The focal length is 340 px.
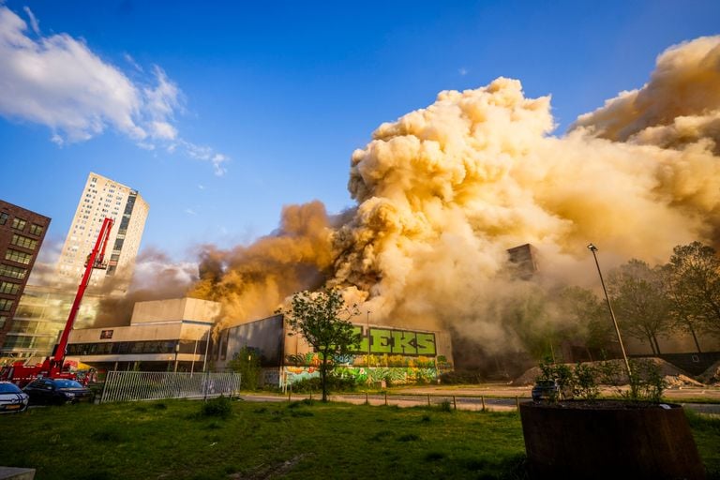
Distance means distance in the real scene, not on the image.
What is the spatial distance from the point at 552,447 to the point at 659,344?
62.6 meters

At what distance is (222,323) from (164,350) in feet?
36.5

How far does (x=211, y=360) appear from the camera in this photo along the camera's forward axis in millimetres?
65375

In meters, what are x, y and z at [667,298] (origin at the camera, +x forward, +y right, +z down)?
(45.22, 40.59, 7.72)

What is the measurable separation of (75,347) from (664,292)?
106273 millimetres

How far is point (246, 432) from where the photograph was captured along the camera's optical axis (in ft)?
40.4

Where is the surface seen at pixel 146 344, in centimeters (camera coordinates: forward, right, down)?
(6606, -4107, 2013)

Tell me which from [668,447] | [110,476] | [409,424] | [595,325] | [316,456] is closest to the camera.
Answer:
[668,447]

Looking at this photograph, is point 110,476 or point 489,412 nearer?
point 110,476

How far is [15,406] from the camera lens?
50.9 feet

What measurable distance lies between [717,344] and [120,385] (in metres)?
66.1

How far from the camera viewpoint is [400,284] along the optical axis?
54.7 m

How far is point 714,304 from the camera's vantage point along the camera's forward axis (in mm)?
40531

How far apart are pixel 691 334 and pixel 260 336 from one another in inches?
2389

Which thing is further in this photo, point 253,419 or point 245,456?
point 253,419

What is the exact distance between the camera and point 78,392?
778 inches

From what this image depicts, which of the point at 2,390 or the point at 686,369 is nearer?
the point at 2,390

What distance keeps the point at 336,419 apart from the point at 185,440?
22.7 feet

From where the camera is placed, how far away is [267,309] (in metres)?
67.0

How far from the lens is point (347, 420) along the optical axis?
605 inches

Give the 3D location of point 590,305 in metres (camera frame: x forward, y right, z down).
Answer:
(51.69, 34.67, 9.82)

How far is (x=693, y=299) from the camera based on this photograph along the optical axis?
42375mm

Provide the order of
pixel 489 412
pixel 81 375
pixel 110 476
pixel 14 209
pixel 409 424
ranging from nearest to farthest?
pixel 110 476 → pixel 409 424 → pixel 489 412 → pixel 81 375 → pixel 14 209
